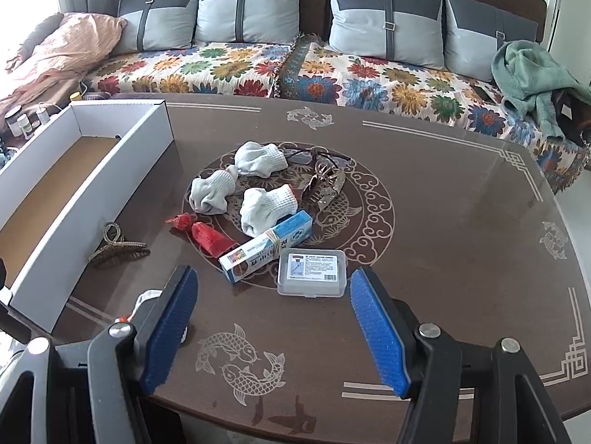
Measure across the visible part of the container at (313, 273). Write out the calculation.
Real size ≈ 6.6 cm
Edges: (311, 297), (313, 249)
Size in pixels = √((313 - 311)² + (297 - 249)²) = 48 px
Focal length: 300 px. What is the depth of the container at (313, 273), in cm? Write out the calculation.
Distance = focal length × real size / size in pixels = 300 × 6.6 / 48 = 41.2 cm
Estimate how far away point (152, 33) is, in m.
1.341
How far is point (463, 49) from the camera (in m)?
1.087
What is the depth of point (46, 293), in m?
0.325
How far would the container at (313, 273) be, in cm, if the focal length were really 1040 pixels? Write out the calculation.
Distance = focal length × real size / size in pixels = 1040 × 6.6 / 48 = 143.0 cm
